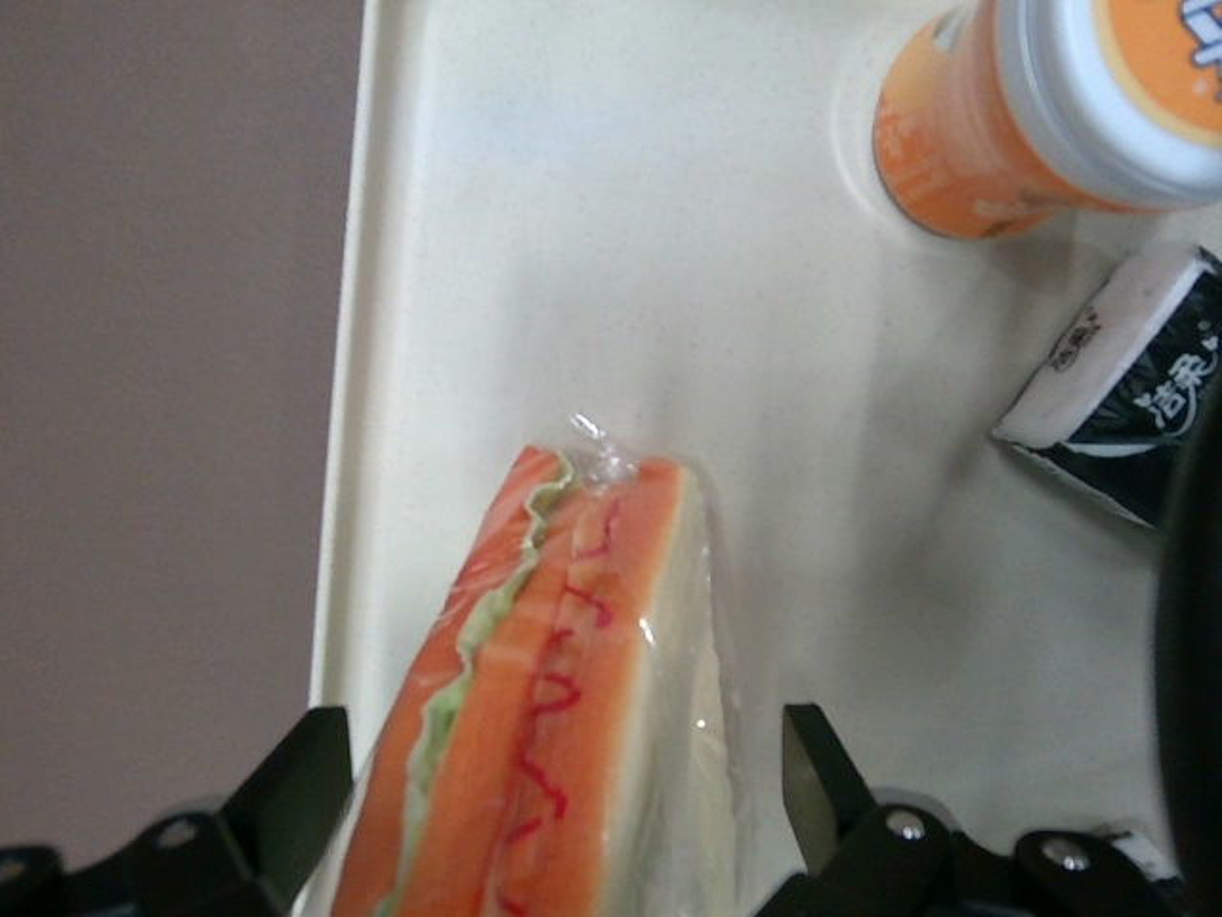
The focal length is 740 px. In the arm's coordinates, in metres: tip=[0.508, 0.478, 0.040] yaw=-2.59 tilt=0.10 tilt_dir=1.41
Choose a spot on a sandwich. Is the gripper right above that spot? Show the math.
Sandwich: pixel (554, 707)
Spot straight below the gripper: (594, 622)
Gap right in the image ~ 0.001 m
Gap up in the image ~ 0.019 m, ignoring height (the point only appears below the landing spot because of the viewpoint)
Image right, in the arm's axes = (cos(yaw), sin(yaw)) = (cos(-2.59), sin(-2.59)) = (-0.852, -0.524)
Image up, in the arm's axes = (-sin(yaw), cos(yaw)) = (0.524, -0.852)
Move = gap right * image right + gap up * image up = 0.001 * (-0.852, -0.524) + 0.019 * (0.524, -0.852) = (0.009, -0.017) m
Goal = tip + move = (0.508, 0.478) + (0.009, -0.017) = (0.517, 0.461) m
Length of the move = sqrt(0.009**2 + (-0.017)**2) = 0.019 m
Lined up (within 0.02 m)? 0.019 < 0.02, so yes
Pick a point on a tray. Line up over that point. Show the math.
Tray: pixel (575, 249)
Spot straight below the gripper: (594, 622)
Gap right in the image ~ -0.002 m
Gap up in the image ~ 0.098 m
Image right, in the arm's axes = (cos(yaw), sin(yaw)) = (cos(-2.59), sin(-2.59)) = (-0.852, -0.524)
Image up, in the arm's axes = (-sin(yaw), cos(yaw)) = (0.524, -0.852)
Move = gap right * image right + gap up * image up = -0.002 * (-0.852, -0.524) + 0.098 * (0.524, -0.852) = (0.053, -0.082) m
Goal = tip + move = (0.508, 0.478) + (0.053, -0.082) = (0.561, 0.396) m
Length of the move = sqrt(0.053**2 + (-0.082)**2) = 0.098 m
Lined up to begin with (within 0.02 m)? 0.098 >= 0.02, so no
